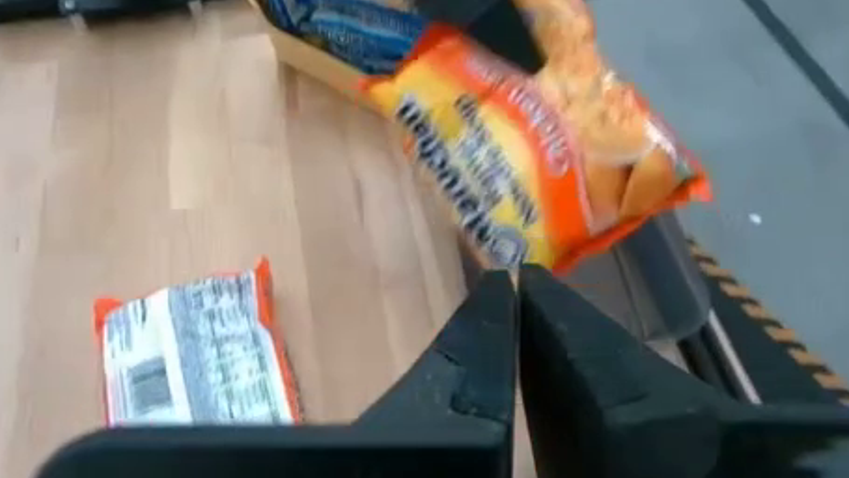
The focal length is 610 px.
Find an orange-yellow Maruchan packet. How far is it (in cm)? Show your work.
Pixel: (528, 189)
Edges: (452, 28), (602, 248)
Apparent size = √((602 - 452)² + (248 - 28)²) = 266 px
Real size ≈ 12.3 cm
Distance from the camera = focal length · real size / apparent size = 610 · 12.3 / 266 = 28.2 cm
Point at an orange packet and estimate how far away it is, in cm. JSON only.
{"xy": [193, 351], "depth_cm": 36.5}
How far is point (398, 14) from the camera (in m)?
0.467
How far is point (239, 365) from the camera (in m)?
0.366
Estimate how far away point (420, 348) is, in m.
0.415
